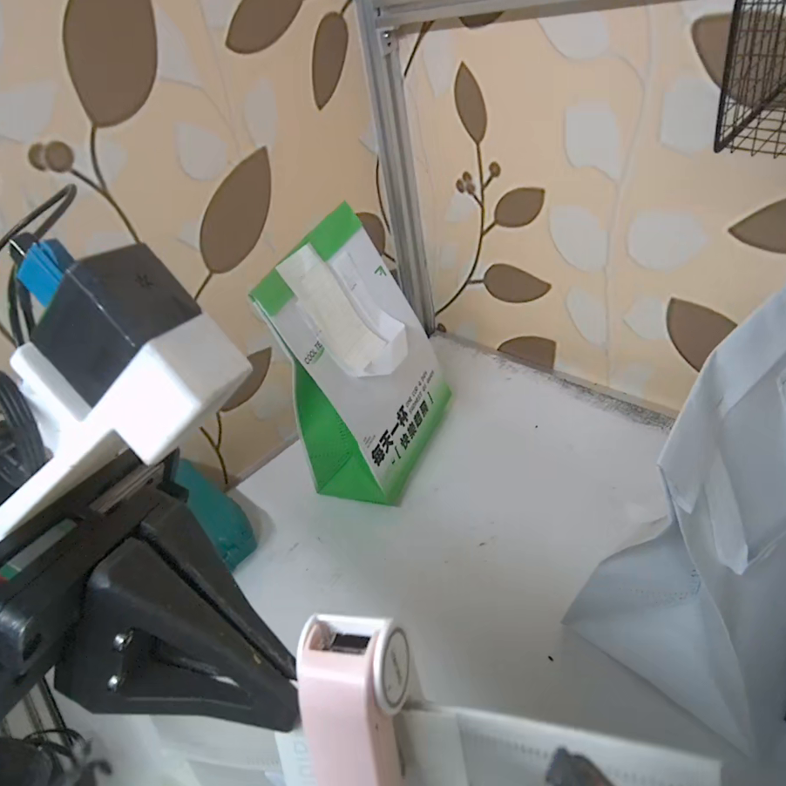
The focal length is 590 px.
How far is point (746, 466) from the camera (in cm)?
39.2
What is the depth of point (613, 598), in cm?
46.2
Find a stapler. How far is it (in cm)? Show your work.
Pixel: (348, 742)
Endpoints: (307, 741), (397, 741)
Apparent size = 397 − 307 = 90 px
Physical size ≈ 2.9 cm
Distance = focal length × physical size / apparent size = 590 × 2.9 / 90 = 19.0 cm
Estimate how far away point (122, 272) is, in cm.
16.8
